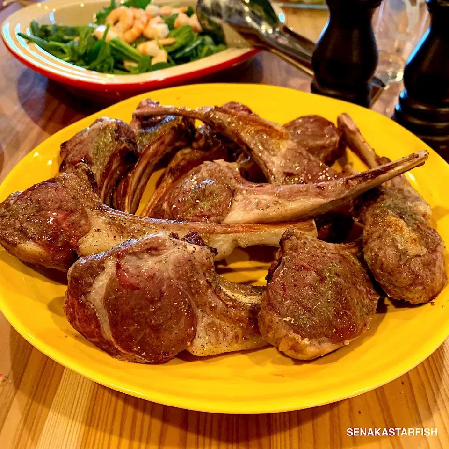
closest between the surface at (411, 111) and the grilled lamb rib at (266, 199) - the grilled lamb rib at (266, 199)
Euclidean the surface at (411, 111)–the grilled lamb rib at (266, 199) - 12.2cm
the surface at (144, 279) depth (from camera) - 26.3cm
